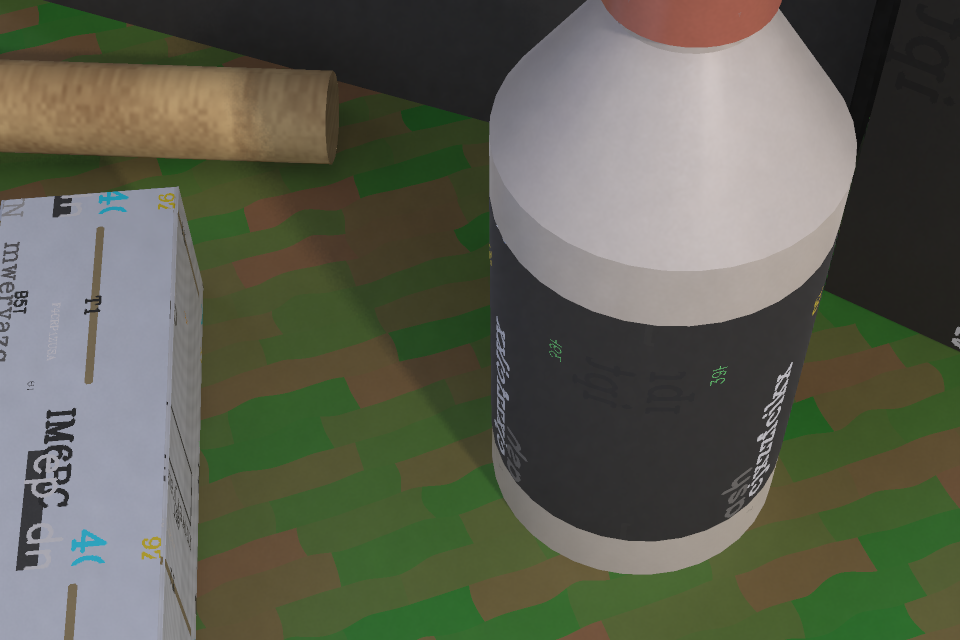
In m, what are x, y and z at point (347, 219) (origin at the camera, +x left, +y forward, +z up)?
(0.035, 0.402, 0.027)

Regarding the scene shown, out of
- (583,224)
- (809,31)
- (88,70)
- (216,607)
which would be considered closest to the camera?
(583,224)

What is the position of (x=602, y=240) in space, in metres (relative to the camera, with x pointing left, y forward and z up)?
(-0.021, 0.254, 0.013)

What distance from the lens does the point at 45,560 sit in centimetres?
29.7

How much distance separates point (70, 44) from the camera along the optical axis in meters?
0.445

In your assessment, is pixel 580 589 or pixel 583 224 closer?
pixel 583 224

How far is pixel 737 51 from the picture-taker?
0.797 feet

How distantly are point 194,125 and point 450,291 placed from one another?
8.1cm

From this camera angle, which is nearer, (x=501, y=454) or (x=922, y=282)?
(x=501, y=454)

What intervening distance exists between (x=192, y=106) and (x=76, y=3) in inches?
3.24

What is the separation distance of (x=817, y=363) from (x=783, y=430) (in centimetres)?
5.4

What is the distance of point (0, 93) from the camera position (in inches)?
15.69

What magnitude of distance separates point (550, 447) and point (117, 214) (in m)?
0.118

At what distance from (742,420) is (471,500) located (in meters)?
0.078

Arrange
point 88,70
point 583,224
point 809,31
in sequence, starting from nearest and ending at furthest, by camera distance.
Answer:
point 583,224
point 809,31
point 88,70

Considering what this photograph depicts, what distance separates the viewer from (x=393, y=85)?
0.427 m

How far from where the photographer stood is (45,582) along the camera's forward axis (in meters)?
0.294

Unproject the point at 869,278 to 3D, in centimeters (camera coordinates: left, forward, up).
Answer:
(-9.5, 37.2, 1.0)

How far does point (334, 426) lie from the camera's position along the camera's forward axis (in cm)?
36.2

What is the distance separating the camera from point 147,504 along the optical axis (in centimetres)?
30.4

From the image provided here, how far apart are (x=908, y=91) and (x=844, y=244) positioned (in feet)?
0.175

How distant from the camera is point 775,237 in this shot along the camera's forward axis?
0.835 ft

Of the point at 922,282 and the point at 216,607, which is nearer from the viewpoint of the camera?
the point at 216,607
